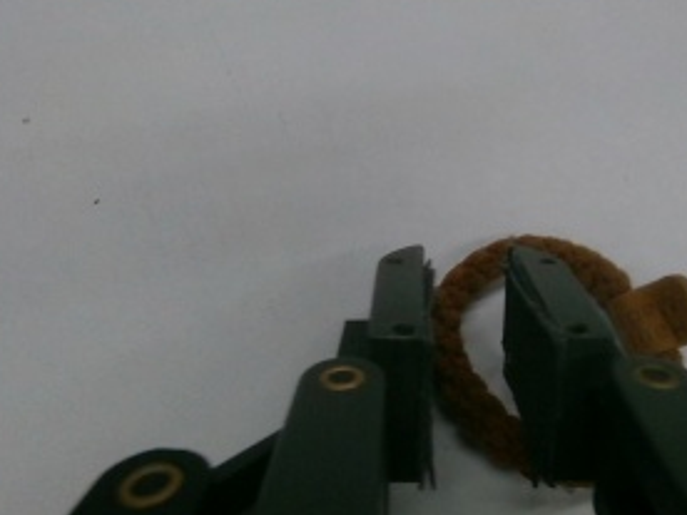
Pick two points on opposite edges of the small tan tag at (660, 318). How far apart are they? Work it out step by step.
True size ≈ 1.4 cm
Endpoints: (647, 284), (673, 349)
Size in the image = √((673 − 647)² + (349 − 284)²) = 70 px
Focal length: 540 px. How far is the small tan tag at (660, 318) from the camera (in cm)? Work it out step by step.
Depth = focal length × true size / size in the image = 540 × 1.4 / 70 = 10.8 cm
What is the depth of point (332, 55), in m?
0.15
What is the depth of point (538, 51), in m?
0.16
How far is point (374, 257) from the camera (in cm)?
12.4
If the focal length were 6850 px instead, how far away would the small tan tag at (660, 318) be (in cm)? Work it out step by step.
Depth = focal length × true size / size in the image = 6850 × 1.4 / 70 = 137.0 cm
